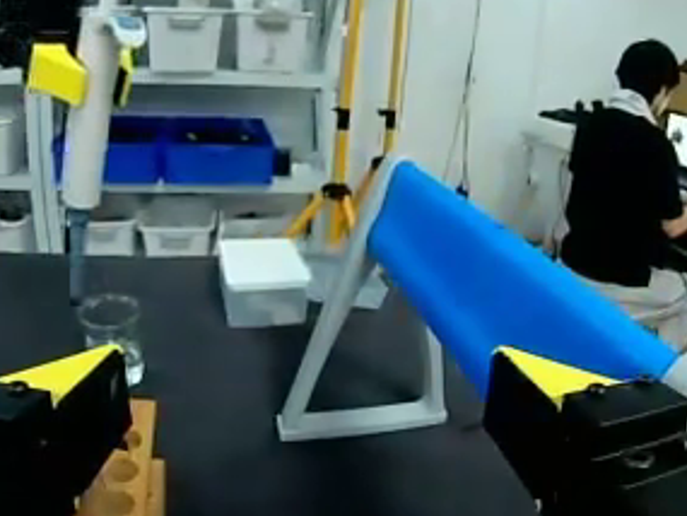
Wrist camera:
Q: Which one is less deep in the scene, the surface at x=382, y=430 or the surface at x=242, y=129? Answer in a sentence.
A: The surface at x=382, y=430 is closest.
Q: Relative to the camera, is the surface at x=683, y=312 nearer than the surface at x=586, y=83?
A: yes
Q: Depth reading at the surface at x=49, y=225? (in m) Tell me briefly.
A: Looks like 1.78 m.
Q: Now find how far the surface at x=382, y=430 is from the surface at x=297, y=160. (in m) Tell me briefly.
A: About 2.07 m.
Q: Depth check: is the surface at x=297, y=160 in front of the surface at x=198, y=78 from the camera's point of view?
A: no
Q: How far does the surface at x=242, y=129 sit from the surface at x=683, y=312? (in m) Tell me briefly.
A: Estimated: 1.94 m.
